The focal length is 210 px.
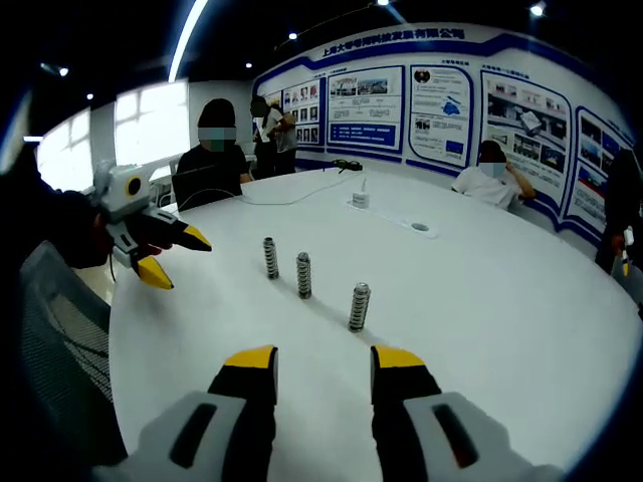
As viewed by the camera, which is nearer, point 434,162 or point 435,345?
point 435,345

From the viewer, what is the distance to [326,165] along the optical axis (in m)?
2.981

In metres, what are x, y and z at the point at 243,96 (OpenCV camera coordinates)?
(-1.867, -3.482, 3.682)

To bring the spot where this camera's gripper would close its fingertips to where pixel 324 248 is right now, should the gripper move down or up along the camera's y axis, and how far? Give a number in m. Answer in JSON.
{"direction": "up", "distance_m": 0.062}

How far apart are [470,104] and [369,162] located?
1428 mm

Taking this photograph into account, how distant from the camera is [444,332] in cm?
19.8

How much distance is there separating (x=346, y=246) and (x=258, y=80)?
5000mm

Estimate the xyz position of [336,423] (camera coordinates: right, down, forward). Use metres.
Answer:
(0.009, 0.136, 0.123)

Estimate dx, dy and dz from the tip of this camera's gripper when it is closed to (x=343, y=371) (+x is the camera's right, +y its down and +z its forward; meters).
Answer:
(0.012, 0.048, 0.042)

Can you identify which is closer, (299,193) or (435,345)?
(435,345)

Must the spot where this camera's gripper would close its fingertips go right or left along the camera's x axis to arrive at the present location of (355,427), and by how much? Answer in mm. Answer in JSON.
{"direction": "right", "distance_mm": 19}

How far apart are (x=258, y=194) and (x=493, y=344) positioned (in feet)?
2.284

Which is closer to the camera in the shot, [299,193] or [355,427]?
[355,427]

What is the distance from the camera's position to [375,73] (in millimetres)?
1784

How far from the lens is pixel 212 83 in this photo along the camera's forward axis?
302.8 centimetres

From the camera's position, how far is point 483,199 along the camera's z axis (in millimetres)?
1226

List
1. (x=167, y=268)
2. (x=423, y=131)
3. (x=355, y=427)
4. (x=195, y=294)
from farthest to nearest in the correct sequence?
(x=423, y=131)
(x=167, y=268)
(x=195, y=294)
(x=355, y=427)

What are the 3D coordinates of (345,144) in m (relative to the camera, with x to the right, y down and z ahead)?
(0.265, -1.386, 2.563)

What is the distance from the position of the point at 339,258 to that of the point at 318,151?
304.7 centimetres

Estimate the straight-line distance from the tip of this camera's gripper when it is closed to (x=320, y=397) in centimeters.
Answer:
6.5

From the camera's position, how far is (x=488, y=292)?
249 mm

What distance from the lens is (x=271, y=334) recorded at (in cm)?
20.2

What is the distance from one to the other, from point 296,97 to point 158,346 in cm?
375.7

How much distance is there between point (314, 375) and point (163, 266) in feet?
1.036

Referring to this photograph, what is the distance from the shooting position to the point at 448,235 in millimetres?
416

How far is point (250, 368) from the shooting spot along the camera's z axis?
79 millimetres

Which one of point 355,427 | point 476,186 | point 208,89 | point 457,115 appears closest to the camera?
point 355,427
